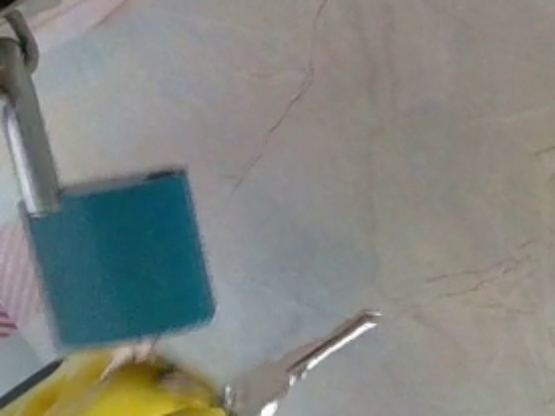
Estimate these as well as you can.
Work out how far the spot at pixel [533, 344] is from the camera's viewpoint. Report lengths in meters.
0.153
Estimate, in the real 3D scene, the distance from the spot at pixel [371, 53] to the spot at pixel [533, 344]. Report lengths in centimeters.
6.6
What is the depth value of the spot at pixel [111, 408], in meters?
0.128
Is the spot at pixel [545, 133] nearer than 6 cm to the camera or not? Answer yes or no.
no
